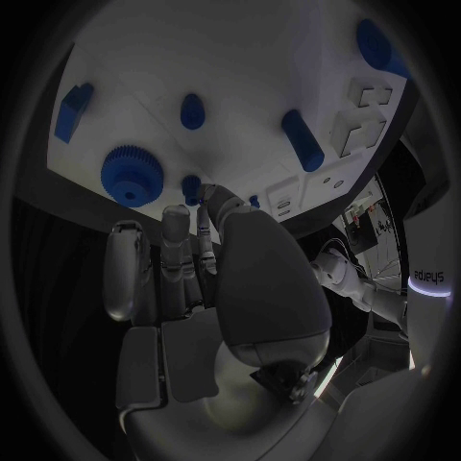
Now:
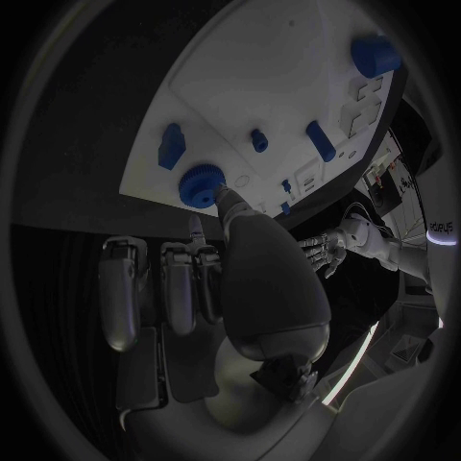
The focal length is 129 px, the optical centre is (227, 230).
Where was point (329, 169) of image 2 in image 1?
[310, 195]
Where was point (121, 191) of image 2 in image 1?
[48, 165]
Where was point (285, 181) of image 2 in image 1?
[254, 198]
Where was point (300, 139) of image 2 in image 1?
[273, 136]
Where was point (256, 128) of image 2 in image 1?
[193, 94]
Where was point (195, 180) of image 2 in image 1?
[117, 166]
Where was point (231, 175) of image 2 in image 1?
[174, 172]
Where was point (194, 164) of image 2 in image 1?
[120, 146]
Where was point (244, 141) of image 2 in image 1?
[176, 115]
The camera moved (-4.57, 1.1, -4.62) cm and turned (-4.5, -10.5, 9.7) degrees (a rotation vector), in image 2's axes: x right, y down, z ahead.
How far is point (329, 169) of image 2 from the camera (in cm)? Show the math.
In image 1: (310, 195)
Lens distortion: too large to triangulate
Depth by eye ≈ 22.7 cm
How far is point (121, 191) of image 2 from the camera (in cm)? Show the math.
In image 1: (48, 165)
Lens distortion: too large to triangulate
Depth by eye ≈ 12.0 cm
